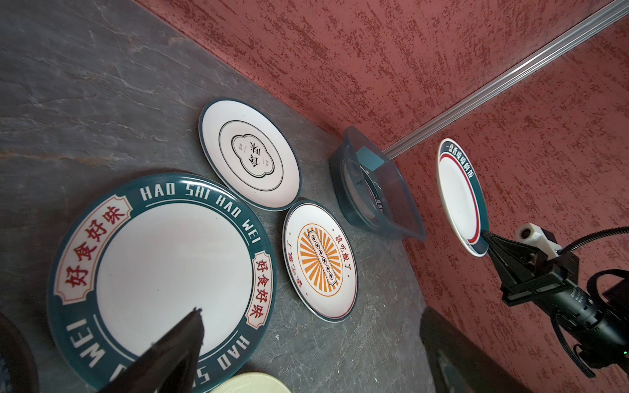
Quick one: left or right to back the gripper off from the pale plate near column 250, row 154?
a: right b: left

a

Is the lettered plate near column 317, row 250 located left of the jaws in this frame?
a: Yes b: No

b

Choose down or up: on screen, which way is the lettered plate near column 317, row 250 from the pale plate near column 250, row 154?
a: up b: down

b

